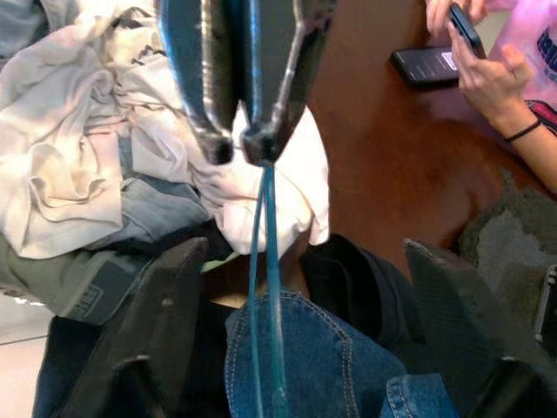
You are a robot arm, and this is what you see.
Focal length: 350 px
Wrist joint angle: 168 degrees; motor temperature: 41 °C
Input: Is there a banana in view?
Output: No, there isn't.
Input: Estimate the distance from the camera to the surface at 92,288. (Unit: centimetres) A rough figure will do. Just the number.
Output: 23
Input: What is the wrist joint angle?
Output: The wrist joint angle is 168 degrees.
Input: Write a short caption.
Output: A gripper hangs over piles of clothes on a brown surface while someone nearby holds a phone.
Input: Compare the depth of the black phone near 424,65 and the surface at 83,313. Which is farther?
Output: black phone near 424,65
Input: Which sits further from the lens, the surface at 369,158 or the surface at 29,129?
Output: surface at 369,158
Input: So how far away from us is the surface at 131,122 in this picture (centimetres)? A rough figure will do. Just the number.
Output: 34
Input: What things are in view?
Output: Clothes, denim, phones, a person's hands, gripper, brown surface
